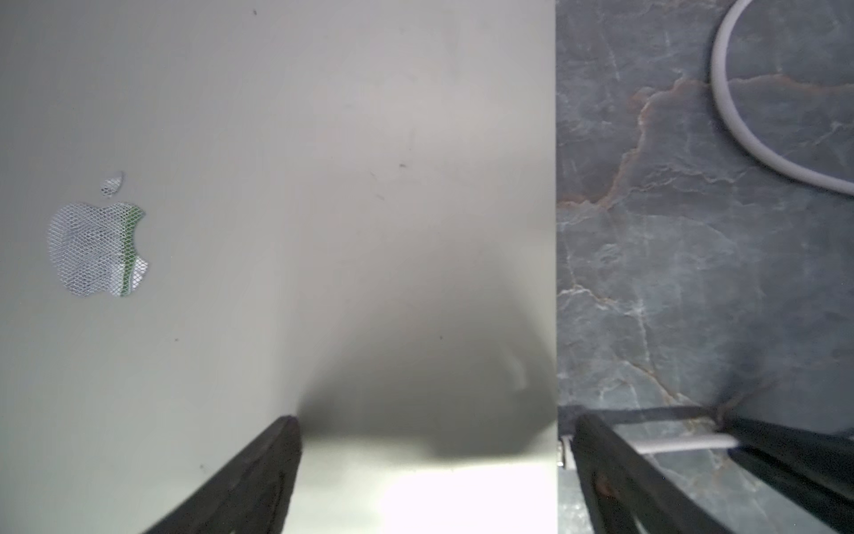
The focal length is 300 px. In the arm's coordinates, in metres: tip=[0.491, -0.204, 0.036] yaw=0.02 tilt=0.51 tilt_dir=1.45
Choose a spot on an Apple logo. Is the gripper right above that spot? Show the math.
Apple logo: pixel (96, 258)
Going straight down, the gripper lands at: (428, 420)
Offset right in the image ≈ -0.107 m
Offset up in the image ≈ 0.052 m
Image right, in the arm's axes = (cos(yaw), sin(yaw)) = (cos(0.02), sin(0.02)) = (1.000, 0.020)
Image up, in the arm's axes = (-sin(yaw), cos(yaw)) = (-0.020, 1.000)
Move = offset right × image right + offset up × image up = -0.107 × (1.000, 0.020) + 0.052 × (-0.020, 1.000) = (-0.108, 0.050) m
Goal = tip + move = (0.491, -0.204) + (-0.108, 0.050) = (0.383, -0.154) m
Length of the move = √((-0.108)² + 0.050²) = 0.119 m
Lined up (within 0.02 m)? 0.119 ≥ 0.02, so no
